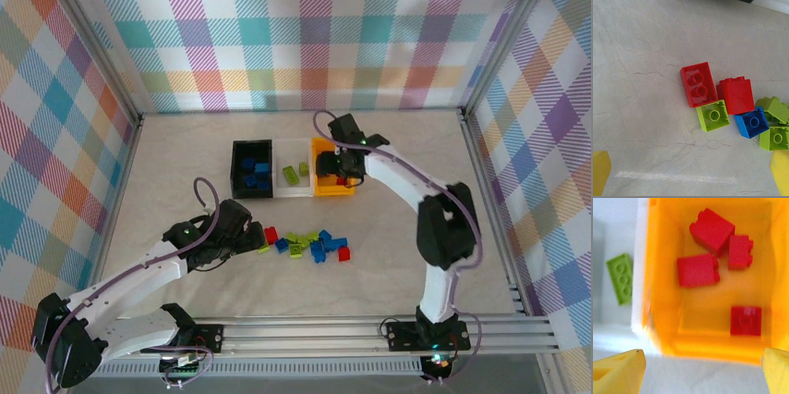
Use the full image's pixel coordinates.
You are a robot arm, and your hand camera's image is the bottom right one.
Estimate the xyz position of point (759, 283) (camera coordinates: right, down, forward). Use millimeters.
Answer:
(81, -15, 185)

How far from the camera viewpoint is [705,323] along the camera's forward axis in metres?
0.20

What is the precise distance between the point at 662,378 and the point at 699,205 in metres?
0.22

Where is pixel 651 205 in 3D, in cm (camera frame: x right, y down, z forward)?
(-3.3, -7.5, 13.4)

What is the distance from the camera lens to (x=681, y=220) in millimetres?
182

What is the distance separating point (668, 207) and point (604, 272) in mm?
136

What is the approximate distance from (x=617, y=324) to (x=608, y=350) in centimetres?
4.3

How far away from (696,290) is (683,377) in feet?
0.37

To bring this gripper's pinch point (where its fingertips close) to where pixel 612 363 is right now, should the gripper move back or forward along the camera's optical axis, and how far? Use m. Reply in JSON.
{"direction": "back", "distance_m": 0.018}

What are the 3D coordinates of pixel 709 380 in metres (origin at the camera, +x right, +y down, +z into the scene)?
(0.024, 0.106, 0.198)

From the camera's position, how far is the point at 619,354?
8.5 cm

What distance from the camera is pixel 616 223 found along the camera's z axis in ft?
0.77

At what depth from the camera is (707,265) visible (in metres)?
0.17

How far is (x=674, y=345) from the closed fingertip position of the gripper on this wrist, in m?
0.07

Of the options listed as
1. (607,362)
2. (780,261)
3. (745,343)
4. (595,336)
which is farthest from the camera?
(595,336)

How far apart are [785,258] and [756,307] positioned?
0.195 feet

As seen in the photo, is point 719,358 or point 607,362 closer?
point 607,362

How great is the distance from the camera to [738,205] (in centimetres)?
17.6

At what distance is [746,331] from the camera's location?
165 millimetres

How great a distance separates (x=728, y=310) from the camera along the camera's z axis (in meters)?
0.19

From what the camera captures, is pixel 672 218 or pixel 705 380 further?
pixel 705 380

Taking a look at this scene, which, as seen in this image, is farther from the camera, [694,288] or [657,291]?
[694,288]

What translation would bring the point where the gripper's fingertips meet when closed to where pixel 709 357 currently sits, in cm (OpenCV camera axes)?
(1.2, 2.7, 7.0)

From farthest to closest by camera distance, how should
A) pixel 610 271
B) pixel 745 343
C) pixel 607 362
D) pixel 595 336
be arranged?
pixel 610 271, pixel 595 336, pixel 745 343, pixel 607 362

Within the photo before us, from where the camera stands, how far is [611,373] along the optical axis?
0.217 ft

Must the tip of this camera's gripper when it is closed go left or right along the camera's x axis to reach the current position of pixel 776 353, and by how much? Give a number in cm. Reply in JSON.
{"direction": "right", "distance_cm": 3.6}

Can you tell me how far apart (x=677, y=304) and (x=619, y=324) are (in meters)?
0.10
